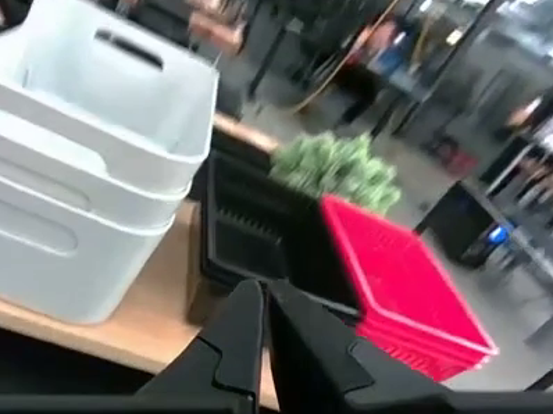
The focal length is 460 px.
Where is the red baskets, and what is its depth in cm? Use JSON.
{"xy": [399, 293], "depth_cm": 44.6}
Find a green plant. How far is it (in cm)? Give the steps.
Pixel: (336, 168)
Endpoints: (275, 151), (396, 179)
Span in pixels = √((396 - 275)² + (179 - 151)²) = 124 px
Actual span ≈ 13.9 cm
Distance from the camera = focal length · actual span / span in pixels = 460 · 13.9 / 124 = 51.6 cm
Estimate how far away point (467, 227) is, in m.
3.18
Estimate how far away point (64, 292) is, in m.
0.25
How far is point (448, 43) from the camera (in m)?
3.75
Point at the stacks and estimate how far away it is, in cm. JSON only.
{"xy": [53, 146], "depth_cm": 19.8}
